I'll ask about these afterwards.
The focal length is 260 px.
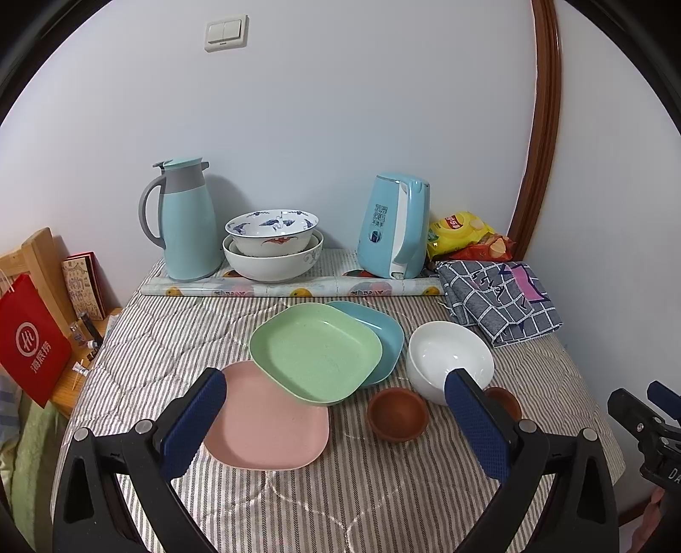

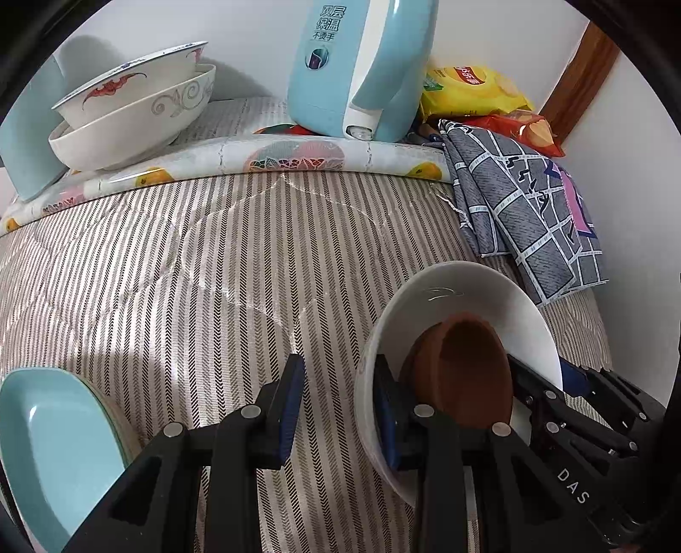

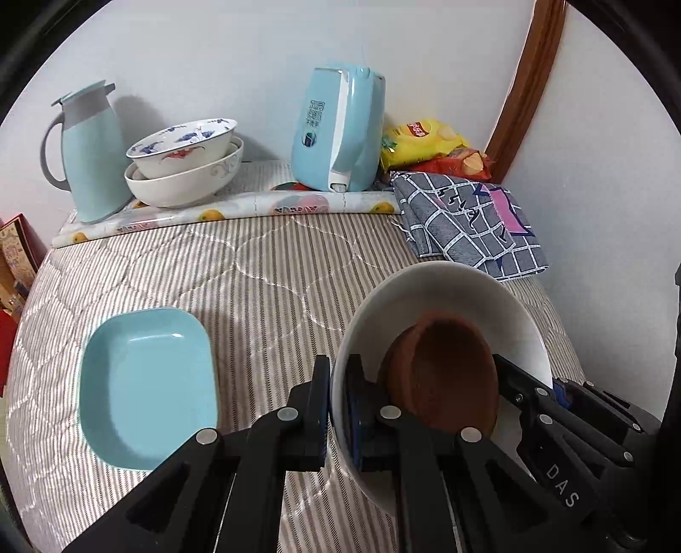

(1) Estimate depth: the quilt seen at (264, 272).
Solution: The distance between the lens and the quilt seen at (264, 272) is 28.9cm.
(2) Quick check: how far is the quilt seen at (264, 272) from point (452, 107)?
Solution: distance from the quilt seen at (264, 272) to point (452, 107) is roughly 52.8cm
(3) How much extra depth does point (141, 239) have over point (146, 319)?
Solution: How much farther point (141, 239) is than point (146, 319) from the camera: 9.3cm.
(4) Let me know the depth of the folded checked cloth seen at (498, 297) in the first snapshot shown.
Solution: Measured from the camera, the folded checked cloth seen at (498, 297) in the first snapshot shown is 44.2cm away.
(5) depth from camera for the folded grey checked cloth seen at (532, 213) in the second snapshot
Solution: Relative to the camera, the folded grey checked cloth seen at (532, 213) in the second snapshot sits at a depth of 15.9cm.
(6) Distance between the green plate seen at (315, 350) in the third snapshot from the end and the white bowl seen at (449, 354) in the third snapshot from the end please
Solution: The real-world distance between the green plate seen at (315, 350) in the third snapshot from the end and the white bowl seen at (449, 354) in the third snapshot from the end is approximately 19.0cm.
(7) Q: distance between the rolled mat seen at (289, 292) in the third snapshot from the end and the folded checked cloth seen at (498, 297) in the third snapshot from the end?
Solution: The distance of the rolled mat seen at (289, 292) in the third snapshot from the end from the folded checked cloth seen at (498, 297) in the third snapshot from the end is about 40.0cm.
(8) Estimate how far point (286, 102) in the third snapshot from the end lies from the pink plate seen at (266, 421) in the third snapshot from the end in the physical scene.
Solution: The pink plate seen at (266, 421) in the third snapshot from the end and point (286, 102) in the third snapshot from the end are 56.3cm apart.
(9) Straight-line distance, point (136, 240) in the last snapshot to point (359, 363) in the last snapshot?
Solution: The Euclidean distance from point (136, 240) in the last snapshot to point (359, 363) in the last snapshot measures 36.3cm.
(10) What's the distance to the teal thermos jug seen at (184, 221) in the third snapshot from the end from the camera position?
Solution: The distance from the camera to the teal thermos jug seen at (184, 221) in the third snapshot from the end is 41.0cm.
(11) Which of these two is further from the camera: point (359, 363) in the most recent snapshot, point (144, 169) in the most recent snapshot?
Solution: Seen from the camera, of point (359, 363) in the most recent snapshot and point (144, 169) in the most recent snapshot the further one is point (144, 169) in the most recent snapshot.
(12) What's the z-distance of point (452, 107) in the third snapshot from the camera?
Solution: Judging by eye, point (452, 107) in the third snapshot is 41.9cm from the camera.
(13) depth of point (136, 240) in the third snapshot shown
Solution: The range from the camera to point (136, 240) in the third snapshot shown is 28.6cm.
